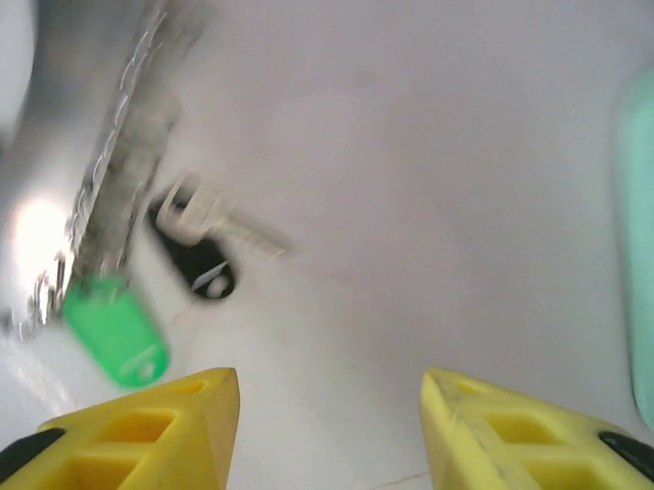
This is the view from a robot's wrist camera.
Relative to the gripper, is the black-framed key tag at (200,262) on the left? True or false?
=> true
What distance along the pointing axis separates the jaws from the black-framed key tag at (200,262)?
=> around 7.7cm
